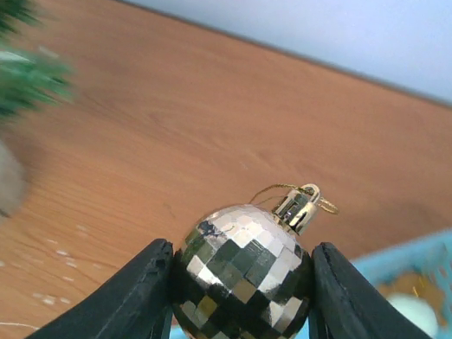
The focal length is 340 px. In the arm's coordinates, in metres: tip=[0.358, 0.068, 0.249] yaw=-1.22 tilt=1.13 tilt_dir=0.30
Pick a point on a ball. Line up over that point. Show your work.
Ball: pixel (242, 284)
Spot straight below the gripper: (245, 254)
Error right in the picture ≈ -0.002 m
Error up in the picture ≈ -0.011 m
Picture right, in the arm's axes = (cos(yaw), sin(yaw)) = (cos(-1.22), sin(-1.22)) = (0.344, -0.939)
Picture up, in the arm's axes = (-sin(yaw), cos(yaw)) = (0.939, 0.344)
Move = error right × picture right + error up × picture up = -0.002 × (0.344, -0.939) + (-0.011) × (0.939, 0.344) = (-0.011, -0.002) m
Target = tip + move = (0.358, 0.068) + (-0.011, -0.002) = (0.347, 0.066) m
Distance to move = √((-0.011)² + (-0.002)²) = 0.011 m
Lined up before moving (within 0.02 m)? 0.011 < 0.02, so yes
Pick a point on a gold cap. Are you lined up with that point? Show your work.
Gold cap: pixel (295, 210)
Spot straight below the gripper: (245, 254)
Error right in the picture ≈ 0.013 m
Error up in the picture ≈ 0.008 m
Picture right, in the arm's axes = (cos(yaw), sin(yaw)) = (cos(-1.22), sin(-1.22)) = (0.344, -0.939)
Picture up, in the arm's axes = (-sin(yaw), cos(yaw)) = (0.939, 0.344)
Move = error right × picture right + error up × picture up = 0.013 × (0.344, -0.939) + 0.008 × (0.939, 0.344) = (0.012, -0.009) m
Target = tip + move = (0.358, 0.068) + (0.012, -0.009) = (0.370, 0.059) m
Distance to move = √(0.012² + (-0.009)²) = 0.015 m
Lined up (within 0.02 m)? 0.015 < 0.02, so yes
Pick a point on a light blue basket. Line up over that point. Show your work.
Light blue basket: pixel (451, 257)
Spot straight below the gripper: (245, 254)
Error right in the picture ≈ 0.199 m
Error up in the picture ≈ 0.064 m
Picture right, in the arm's axes = (cos(yaw), sin(yaw)) = (cos(-1.22), sin(-1.22)) = (0.344, -0.939)
Picture up, in the arm's axes = (-sin(yaw), cos(yaw)) = (0.939, 0.344)
Move = error right × picture right + error up × picture up = 0.199 × (0.344, -0.939) + 0.064 × (0.939, 0.344) = (0.129, -0.165) m
Target = tip + move = (0.358, 0.068) + (0.129, -0.165) = (0.487, -0.097) m
Distance to move = √(0.129² + (-0.165)²) = 0.209 m
Lined up before moving (within 0.02 m)? 0.209 ≥ 0.02, so no
